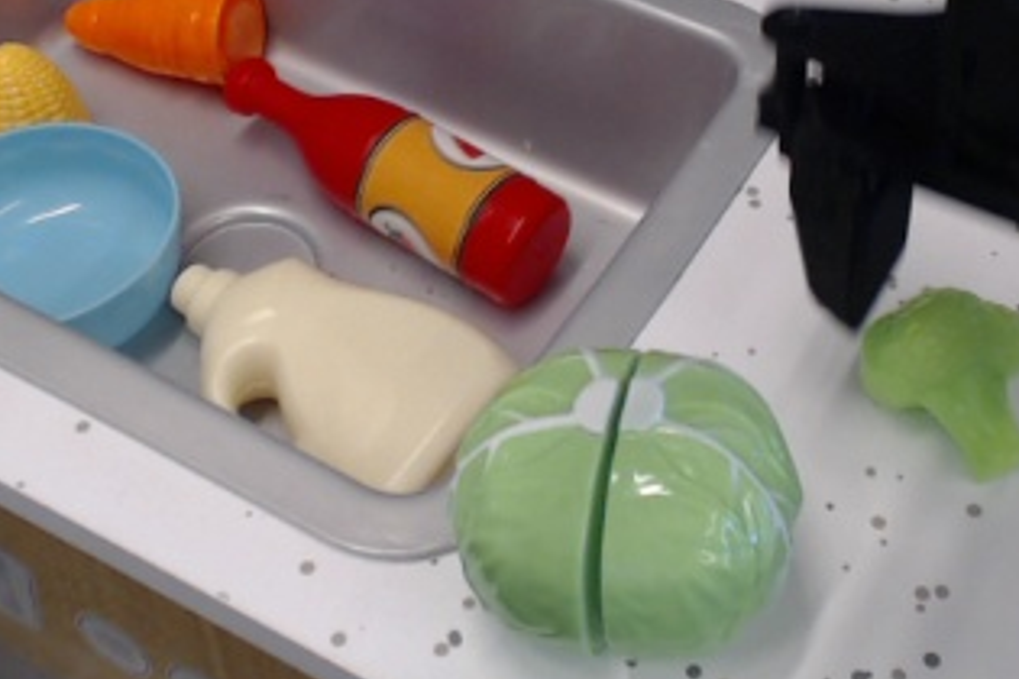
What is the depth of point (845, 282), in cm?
38.8
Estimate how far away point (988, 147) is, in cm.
34.5
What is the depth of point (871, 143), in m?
0.37
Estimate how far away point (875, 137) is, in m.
0.37
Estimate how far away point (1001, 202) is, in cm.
36.4
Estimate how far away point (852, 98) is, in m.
0.37
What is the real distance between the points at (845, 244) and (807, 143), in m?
0.02
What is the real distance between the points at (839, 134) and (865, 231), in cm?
2.9
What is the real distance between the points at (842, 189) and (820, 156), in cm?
0.8
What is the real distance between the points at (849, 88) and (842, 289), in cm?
4.4
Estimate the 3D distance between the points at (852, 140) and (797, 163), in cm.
1.1
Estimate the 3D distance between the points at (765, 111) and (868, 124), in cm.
2.1
